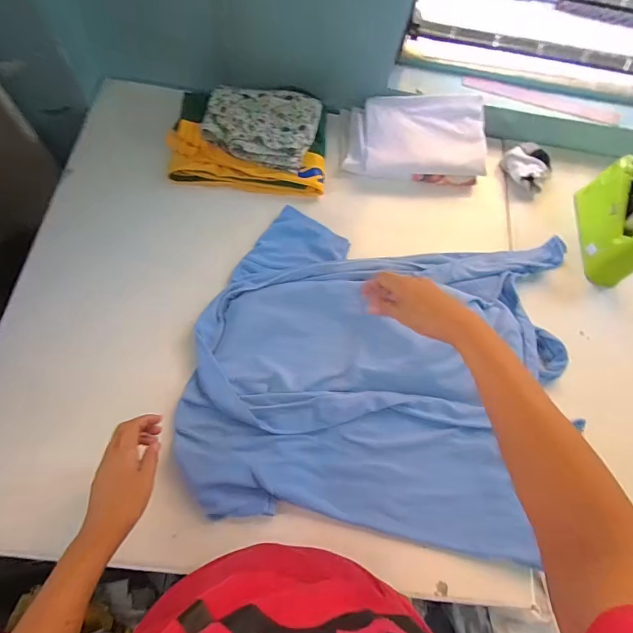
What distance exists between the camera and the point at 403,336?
578 mm

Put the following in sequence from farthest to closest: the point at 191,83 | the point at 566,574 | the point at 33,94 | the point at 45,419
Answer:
the point at 191,83, the point at 33,94, the point at 45,419, the point at 566,574

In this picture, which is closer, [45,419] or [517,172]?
[45,419]

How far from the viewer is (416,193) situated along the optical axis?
0.743 meters

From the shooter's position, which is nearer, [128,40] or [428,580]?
[428,580]

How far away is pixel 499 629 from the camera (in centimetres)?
59.3

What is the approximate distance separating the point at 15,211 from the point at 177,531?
1.068m

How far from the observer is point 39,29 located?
2.060 feet

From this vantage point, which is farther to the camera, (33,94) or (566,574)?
(33,94)

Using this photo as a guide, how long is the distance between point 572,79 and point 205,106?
0.721 m

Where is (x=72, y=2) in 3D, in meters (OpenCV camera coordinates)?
(-0.400, -0.513, 0.643)

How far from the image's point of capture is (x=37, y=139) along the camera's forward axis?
2.396 feet

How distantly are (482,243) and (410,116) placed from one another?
10.72 inches

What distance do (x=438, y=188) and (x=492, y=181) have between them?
0.103 meters

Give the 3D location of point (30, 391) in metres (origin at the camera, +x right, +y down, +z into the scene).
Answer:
(-0.416, 0.109, 0.572)

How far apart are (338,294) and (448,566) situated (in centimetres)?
40.2

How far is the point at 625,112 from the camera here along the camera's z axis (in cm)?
76.8

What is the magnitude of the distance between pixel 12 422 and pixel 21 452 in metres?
0.044

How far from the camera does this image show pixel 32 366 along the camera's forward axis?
579mm

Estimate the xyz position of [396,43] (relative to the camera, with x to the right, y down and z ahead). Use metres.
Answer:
(0.136, -0.461, 0.665)

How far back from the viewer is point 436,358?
22.27 inches

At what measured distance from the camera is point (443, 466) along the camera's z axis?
21.89 inches

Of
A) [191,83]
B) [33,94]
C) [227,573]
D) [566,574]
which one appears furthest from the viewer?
[191,83]
